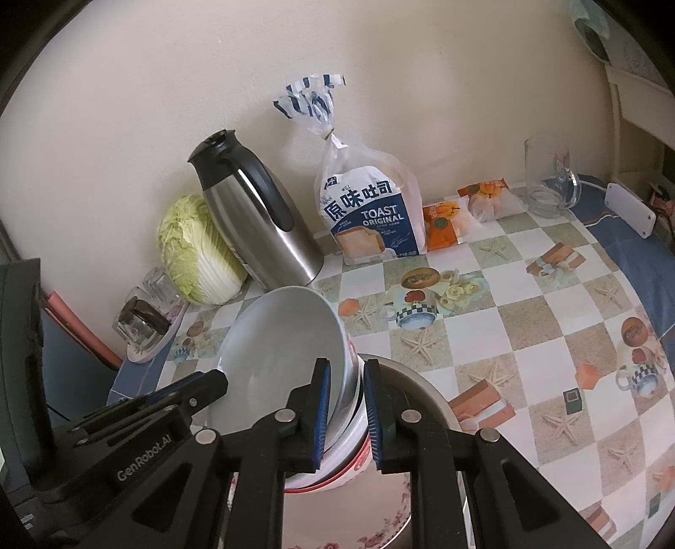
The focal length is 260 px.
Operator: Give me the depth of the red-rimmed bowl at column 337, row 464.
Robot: 127 millimeters
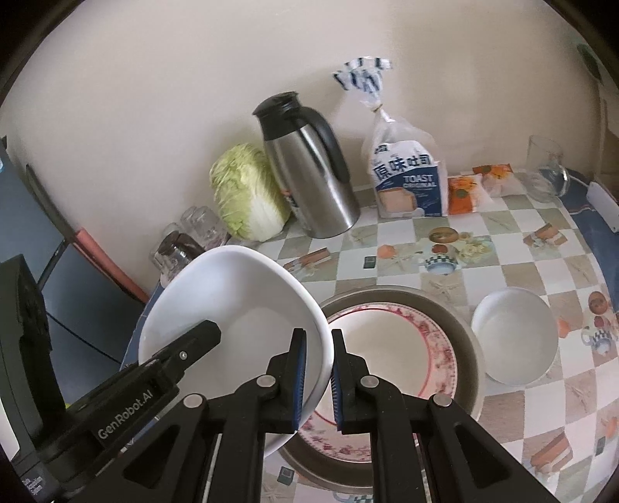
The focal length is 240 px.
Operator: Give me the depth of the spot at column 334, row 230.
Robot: 453 millimeters
